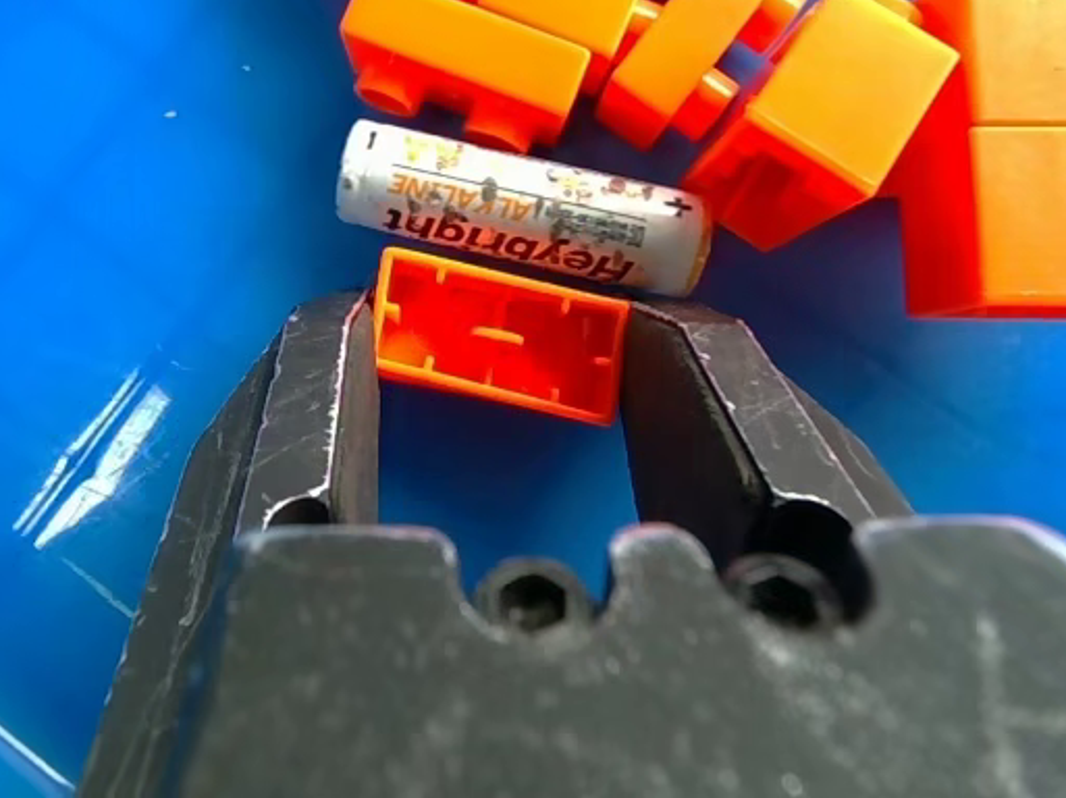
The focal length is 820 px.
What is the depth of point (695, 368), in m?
0.079
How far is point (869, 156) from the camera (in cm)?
8.4
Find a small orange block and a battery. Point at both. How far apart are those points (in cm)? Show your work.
Small orange block: at (460, 327), depth ≈ 9.6 cm
Battery: at (414, 185), depth ≈ 10.1 cm
Offset in the image plane ≈ 1.8 cm
Depth offset = 10.1 − 9.6 = 0.5 cm
Total distance = √(offset in the image plane² + depth offset²) = √(1.8² + 0.5²) = 1.9 cm
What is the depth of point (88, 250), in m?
0.115
